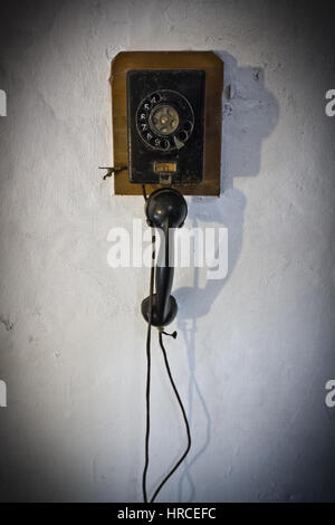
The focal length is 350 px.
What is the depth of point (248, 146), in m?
0.527
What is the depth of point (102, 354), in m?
0.607
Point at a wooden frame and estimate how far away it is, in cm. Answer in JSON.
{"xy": [210, 114], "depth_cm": 49.9}
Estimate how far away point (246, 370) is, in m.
0.616
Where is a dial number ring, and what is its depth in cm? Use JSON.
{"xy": [164, 120], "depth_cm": 45.1}
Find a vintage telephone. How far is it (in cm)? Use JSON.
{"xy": [166, 165], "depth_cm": 46.0}
